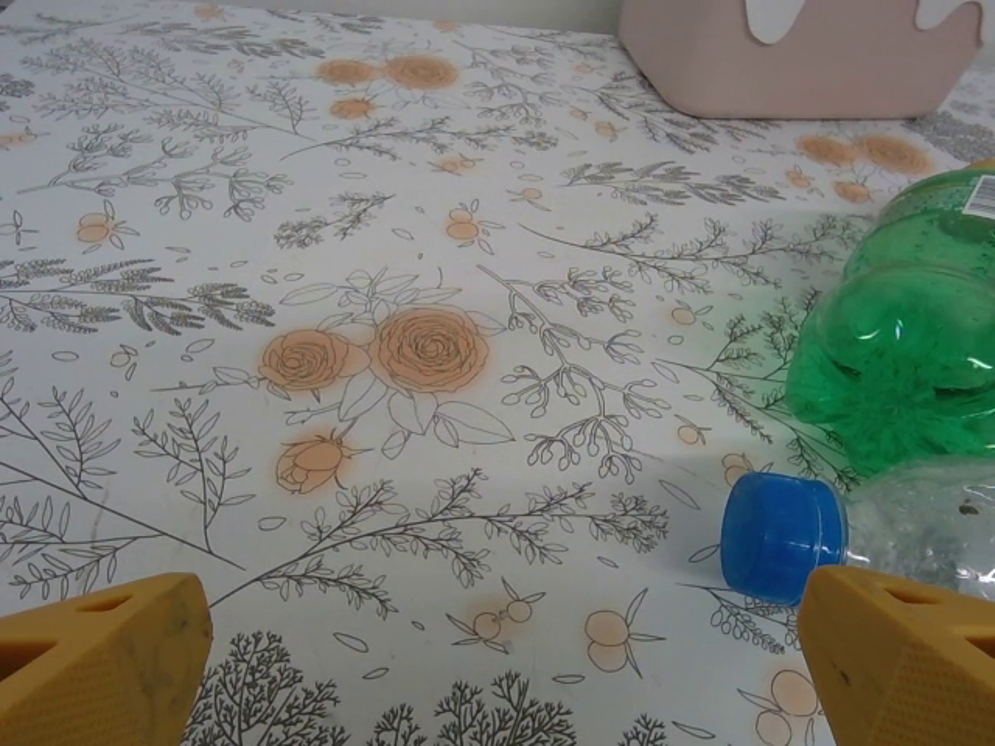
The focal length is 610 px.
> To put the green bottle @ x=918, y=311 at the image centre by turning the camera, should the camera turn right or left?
Right
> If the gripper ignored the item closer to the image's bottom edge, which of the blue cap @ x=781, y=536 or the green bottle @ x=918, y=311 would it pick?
The green bottle
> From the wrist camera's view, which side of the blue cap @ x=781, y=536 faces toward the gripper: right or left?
Left
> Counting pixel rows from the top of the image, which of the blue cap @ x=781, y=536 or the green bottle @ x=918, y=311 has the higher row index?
The blue cap
